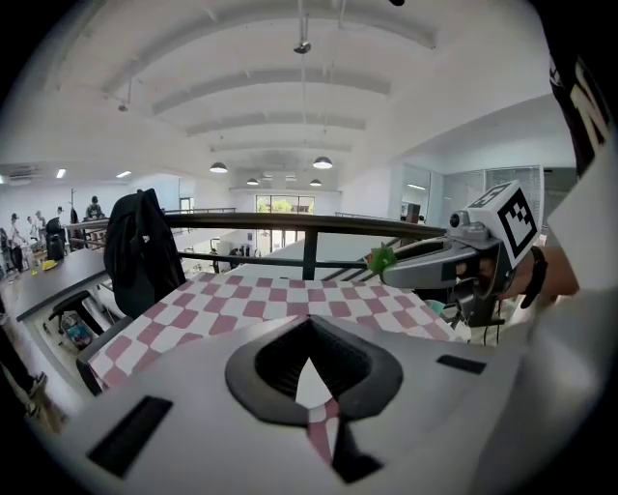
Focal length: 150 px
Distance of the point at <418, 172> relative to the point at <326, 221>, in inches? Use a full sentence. The straight-line distance between the point at <326, 221> and the point at <418, 172> is 150.7 inches.
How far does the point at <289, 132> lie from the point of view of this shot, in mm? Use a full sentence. The point at <289, 132> has a depth from the camera of 3636 millimetres.
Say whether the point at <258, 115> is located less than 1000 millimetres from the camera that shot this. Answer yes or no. no
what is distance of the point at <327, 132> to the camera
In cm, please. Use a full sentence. The distance from the camera to the point at <327, 132> is 358.0 centimetres.
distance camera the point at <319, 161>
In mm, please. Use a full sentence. In camera coordinates, the point at <319, 161> has a depth of 3347 millimetres.
